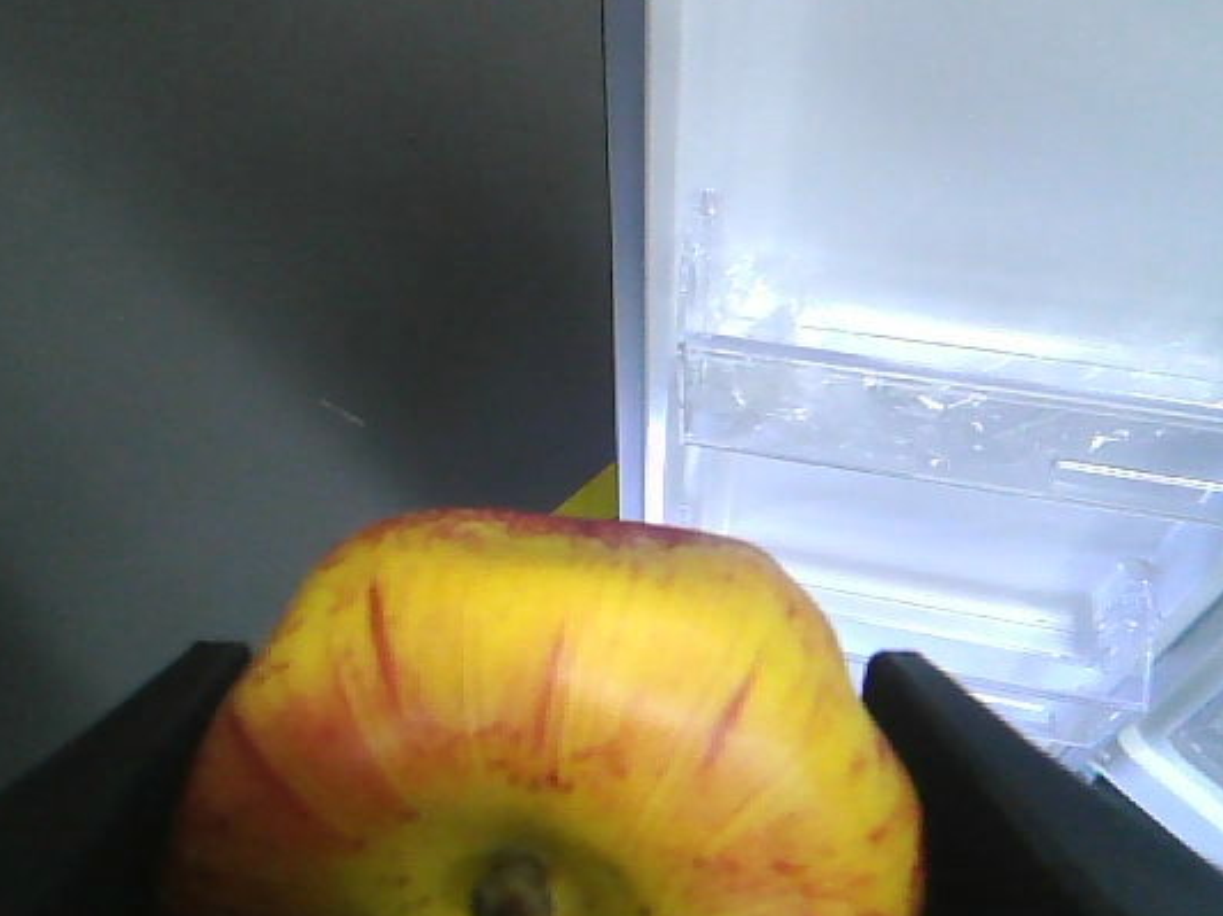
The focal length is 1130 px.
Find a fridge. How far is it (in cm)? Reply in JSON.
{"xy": [955, 193], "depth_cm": 45.6}
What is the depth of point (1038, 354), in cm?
51.5
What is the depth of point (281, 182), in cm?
159.3
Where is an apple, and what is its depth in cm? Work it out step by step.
Location: (542, 770)
Edges: (191, 771), (902, 771)
Size in pixels = 902 - 191 = 711 px
Physical size ≈ 6.0 cm
Distance = focal length × physical size / size in pixels = 1130 × 6.0 / 711 = 9.5 cm
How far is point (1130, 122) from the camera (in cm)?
41.3
